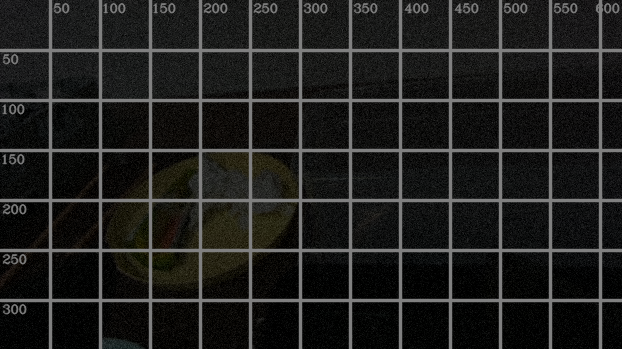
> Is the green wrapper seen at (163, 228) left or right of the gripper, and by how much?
Probably 12.3 centimetres left.
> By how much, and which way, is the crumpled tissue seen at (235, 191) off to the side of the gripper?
My estimate is 5.8 centimetres left.
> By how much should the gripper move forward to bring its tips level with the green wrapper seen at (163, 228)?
Around 20.8 centimetres forward.
